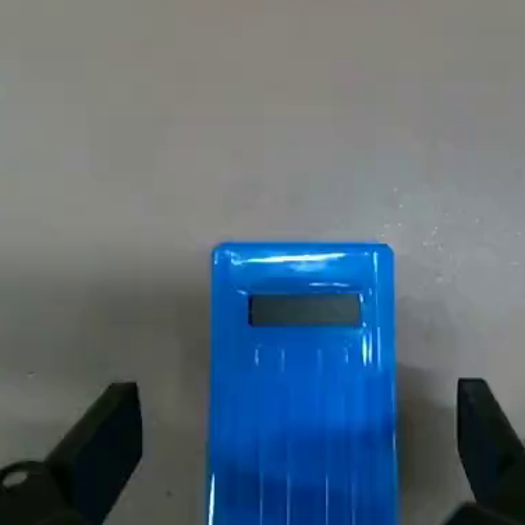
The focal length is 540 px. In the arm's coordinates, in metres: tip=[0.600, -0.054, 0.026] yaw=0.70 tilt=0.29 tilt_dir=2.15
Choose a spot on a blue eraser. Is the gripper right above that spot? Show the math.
Blue eraser: at (304, 375)
Where the gripper would land: (303, 384)
Error right in the image ~ 0.000 m
Error up in the image ~ 0.005 m
Image right, in the arm's axes = (cos(yaw), sin(yaw)) = (cos(0.70), sin(0.70)) = (0.765, 0.644)
Image up, in the arm's axes = (-sin(yaw), cos(yaw)) = (-0.644, 0.765)
Move = error right * image right + error up * image up = 0.000 * (0.765, 0.644) + 0.005 * (-0.644, 0.765) = (-0.003, 0.004) m
New position = tip + move = (0.600, -0.054) + (-0.003, 0.004) = (0.597, -0.050) m
Distance to move = sqrt((-0.003)**2 + 0.004**2) = 0.005 m
Lined up (within 0.02 m)? 0.005 < 0.02, so yes
